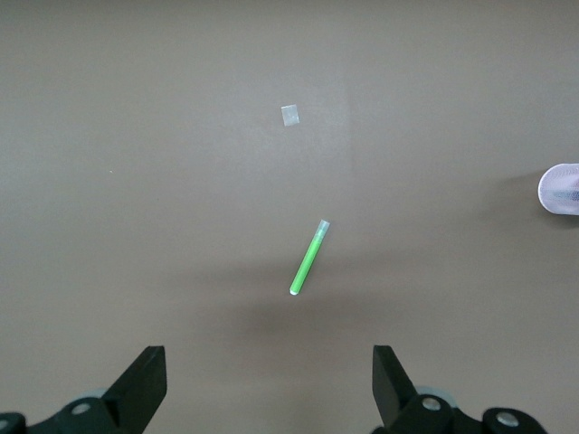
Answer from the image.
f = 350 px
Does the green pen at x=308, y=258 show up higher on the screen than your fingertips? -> Yes.
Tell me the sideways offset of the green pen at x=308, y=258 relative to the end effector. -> Roughly 3.7 cm right for the green pen at x=308, y=258.
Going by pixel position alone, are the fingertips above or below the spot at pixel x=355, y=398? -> In the image, the fingertips are above the spot at pixel x=355, y=398.
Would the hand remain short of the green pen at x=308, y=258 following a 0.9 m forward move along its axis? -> No
